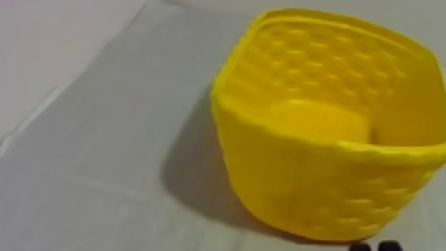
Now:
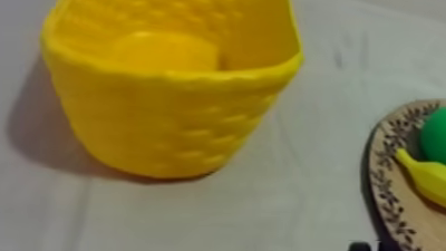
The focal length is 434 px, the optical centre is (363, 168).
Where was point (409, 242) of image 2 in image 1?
out of view
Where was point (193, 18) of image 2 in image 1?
[346, 91]
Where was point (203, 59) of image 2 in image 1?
[355, 131]
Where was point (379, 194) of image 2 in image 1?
out of view
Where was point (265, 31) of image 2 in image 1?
[420, 110]
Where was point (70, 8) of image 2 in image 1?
[235, 70]
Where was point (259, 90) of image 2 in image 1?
[421, 167]
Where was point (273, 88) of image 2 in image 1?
[433, 166]
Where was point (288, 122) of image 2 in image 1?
[436, 198]
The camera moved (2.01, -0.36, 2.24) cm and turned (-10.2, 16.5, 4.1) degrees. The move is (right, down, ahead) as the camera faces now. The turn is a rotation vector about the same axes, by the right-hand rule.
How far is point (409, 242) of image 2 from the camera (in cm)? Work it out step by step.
Match in image 1: out of view, so can't triangulate
Depth by eye ≈ 35.9 cm
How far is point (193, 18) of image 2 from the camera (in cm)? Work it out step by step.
Match in image 1: (346, 91)
Lens distortion: too large to triangulate
Depth by eye ≈ 42.6 cm
